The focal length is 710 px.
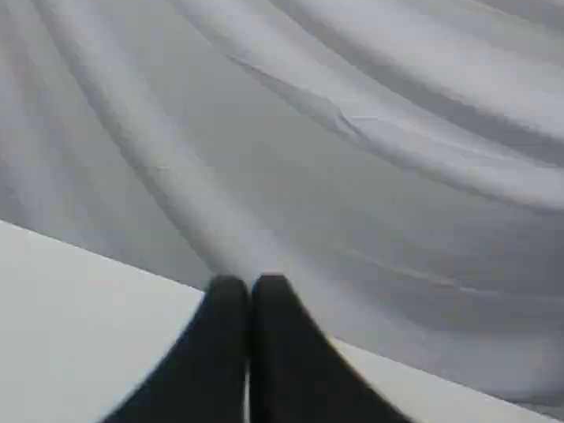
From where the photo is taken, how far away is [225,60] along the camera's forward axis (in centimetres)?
122.1

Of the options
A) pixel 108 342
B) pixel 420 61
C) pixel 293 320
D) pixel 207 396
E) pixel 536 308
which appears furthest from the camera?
pixel 536 308

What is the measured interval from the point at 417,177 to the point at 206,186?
39.2 cm

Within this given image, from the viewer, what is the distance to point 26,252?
0.678m

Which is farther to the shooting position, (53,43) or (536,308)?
(536,308)

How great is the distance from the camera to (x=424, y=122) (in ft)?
4.193

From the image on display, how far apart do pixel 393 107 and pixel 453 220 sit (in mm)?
255

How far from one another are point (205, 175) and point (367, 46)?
0.383m

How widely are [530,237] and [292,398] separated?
4.523 feet

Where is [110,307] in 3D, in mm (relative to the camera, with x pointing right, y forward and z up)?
(-156, 647, -87)

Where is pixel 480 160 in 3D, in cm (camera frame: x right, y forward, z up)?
(35.7, 130.1, 9.3)

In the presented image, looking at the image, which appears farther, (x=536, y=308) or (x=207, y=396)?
(x=536, y=308)

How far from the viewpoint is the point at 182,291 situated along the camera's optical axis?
2.393 feet

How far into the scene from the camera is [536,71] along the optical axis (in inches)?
48.81

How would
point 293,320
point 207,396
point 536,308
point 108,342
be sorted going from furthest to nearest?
point 536,308 > point 108,342 > point 293,320 > point 207,396

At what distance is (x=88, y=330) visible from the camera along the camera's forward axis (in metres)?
0.598

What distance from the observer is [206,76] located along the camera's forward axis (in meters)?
1.236

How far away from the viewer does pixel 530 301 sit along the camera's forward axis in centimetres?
147.1

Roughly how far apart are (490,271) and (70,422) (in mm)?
1084

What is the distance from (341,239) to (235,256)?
0.689 feet

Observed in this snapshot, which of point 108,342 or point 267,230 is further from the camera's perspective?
point 267,230

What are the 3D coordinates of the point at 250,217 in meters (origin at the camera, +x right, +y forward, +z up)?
(-0.061, 1.374, -0.011)

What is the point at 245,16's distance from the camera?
3.894 ft
